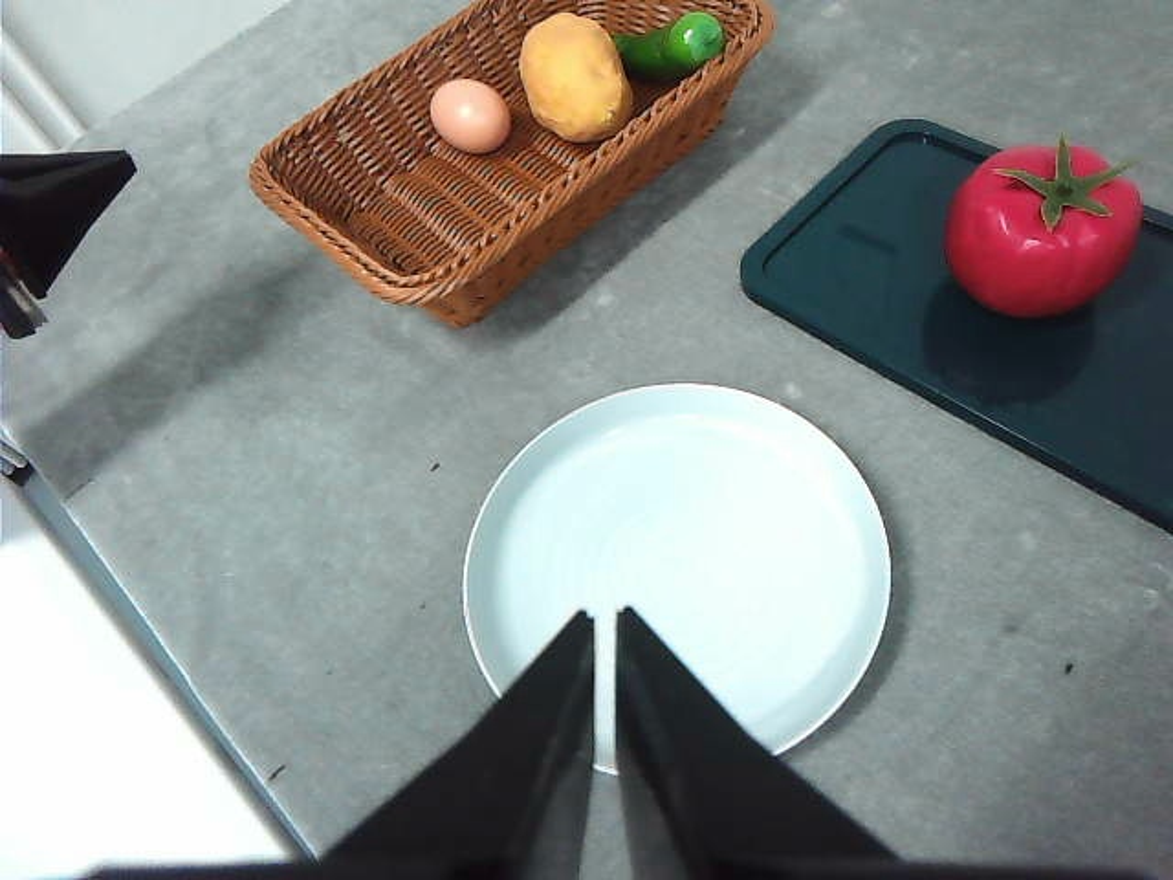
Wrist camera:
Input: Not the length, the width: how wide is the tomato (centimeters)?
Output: Just about 7.9 cm.
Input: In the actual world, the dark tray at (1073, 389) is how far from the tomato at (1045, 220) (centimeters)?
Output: Straight line: 7.9 cm.
